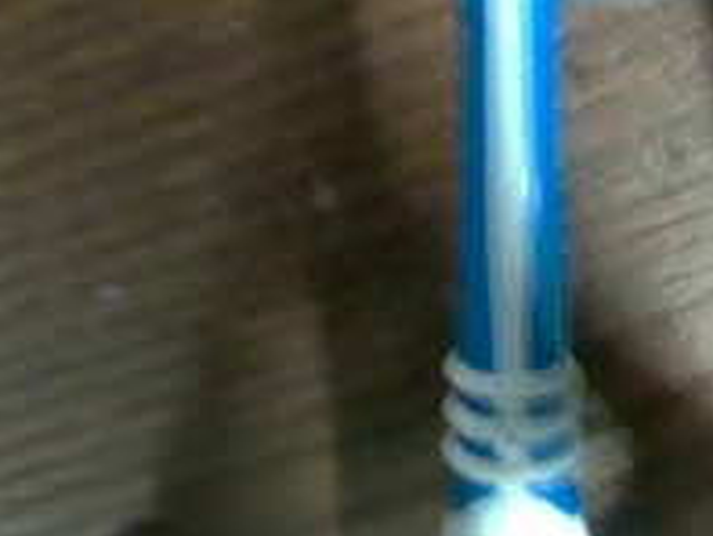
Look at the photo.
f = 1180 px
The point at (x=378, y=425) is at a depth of 0.097 m.
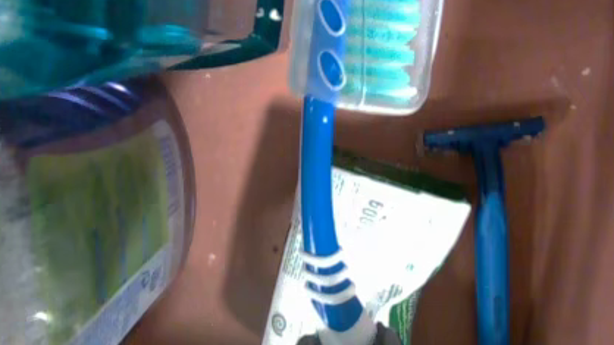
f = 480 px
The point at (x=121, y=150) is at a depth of 0.125 m.
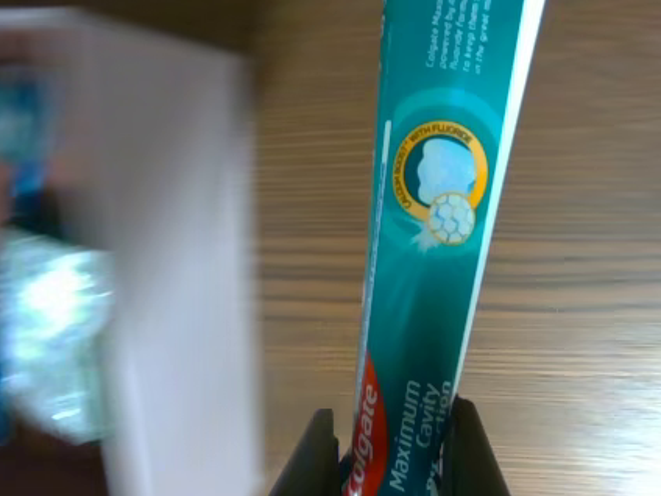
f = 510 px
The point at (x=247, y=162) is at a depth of 0.204 m.
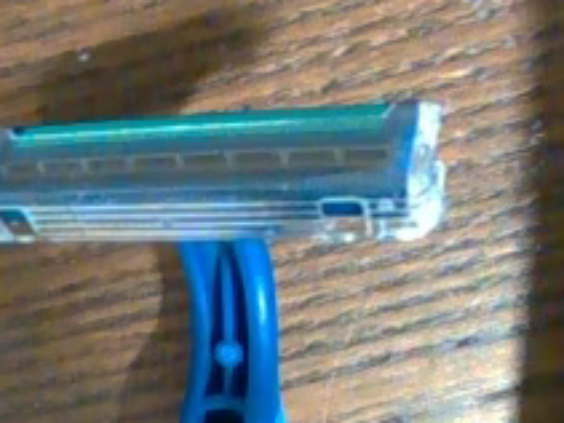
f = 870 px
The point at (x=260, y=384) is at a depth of 0.088 m.
